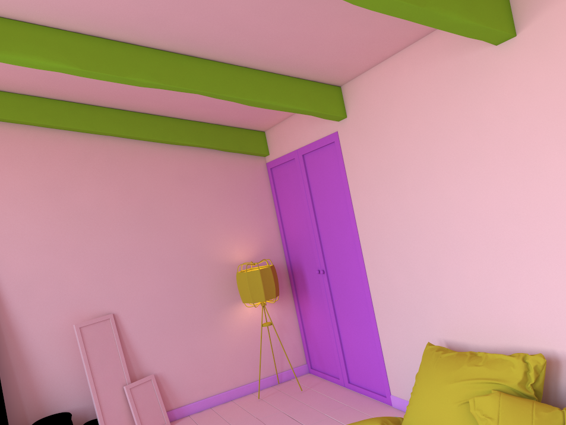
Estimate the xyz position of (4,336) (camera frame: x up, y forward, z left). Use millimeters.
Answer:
(-1194, 5032, 2679)

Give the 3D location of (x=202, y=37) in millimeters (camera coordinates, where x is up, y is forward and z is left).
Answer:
(1254, 3776, 574)

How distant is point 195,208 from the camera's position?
593cm

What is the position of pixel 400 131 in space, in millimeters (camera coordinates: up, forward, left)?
(625, 4062, -899)

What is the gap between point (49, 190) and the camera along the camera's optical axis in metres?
5.32

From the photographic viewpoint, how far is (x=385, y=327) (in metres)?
4.71

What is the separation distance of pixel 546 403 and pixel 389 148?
2089 mm

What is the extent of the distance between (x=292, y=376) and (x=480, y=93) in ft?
13.5

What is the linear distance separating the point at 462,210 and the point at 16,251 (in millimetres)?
4157

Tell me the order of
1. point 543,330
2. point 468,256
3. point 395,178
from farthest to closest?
point 395,178 > point 468,256 > point 543,330

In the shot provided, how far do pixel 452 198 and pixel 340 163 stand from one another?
1403mm

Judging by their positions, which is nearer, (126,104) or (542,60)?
(542,60)

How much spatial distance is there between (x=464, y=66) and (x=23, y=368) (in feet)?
15.5

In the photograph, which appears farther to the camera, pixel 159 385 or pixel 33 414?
pixel 159 385

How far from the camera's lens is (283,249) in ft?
20.8

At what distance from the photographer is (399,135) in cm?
408

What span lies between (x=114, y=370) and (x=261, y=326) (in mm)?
1586

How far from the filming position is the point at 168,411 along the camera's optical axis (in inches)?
220

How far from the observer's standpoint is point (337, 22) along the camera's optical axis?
3.50m

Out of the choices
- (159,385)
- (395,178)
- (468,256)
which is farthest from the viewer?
(159,385)

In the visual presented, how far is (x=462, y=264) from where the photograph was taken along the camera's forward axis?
3717 mm

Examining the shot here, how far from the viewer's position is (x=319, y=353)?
603 cm

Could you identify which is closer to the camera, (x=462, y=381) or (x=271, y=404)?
(x=462, y=381)
